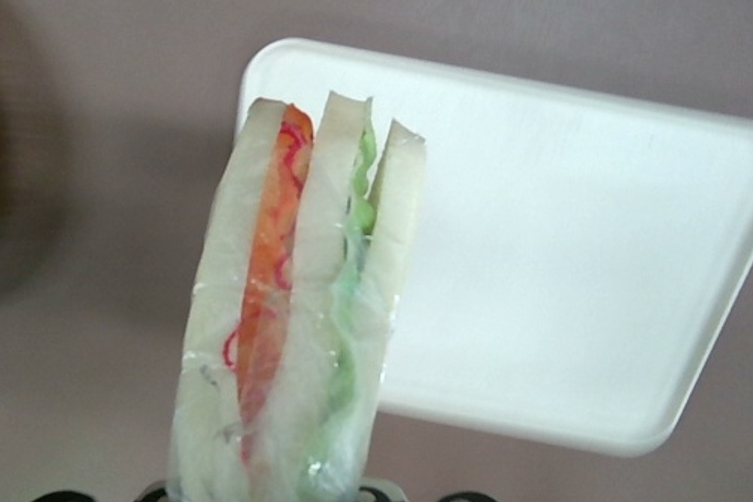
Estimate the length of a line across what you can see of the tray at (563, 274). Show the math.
Real size ~ 27.3 cm
Edge pixels: (463, 426), (526, 80)
Apparent size = sqrt((526 - 463)**2 + (426 - 80)**2) = 352 px
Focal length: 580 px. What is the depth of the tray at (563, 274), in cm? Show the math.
Depth = focal length * real size / apparent size = 580 * 27.3 / 352 = 45.0 cm
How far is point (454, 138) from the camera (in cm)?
39.9
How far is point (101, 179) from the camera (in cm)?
43.1
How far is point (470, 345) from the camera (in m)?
0.45
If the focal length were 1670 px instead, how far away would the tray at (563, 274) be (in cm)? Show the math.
Depth = focal length * real size / apparent size = 1670 * 27.3 / 352 = 129.5 cm
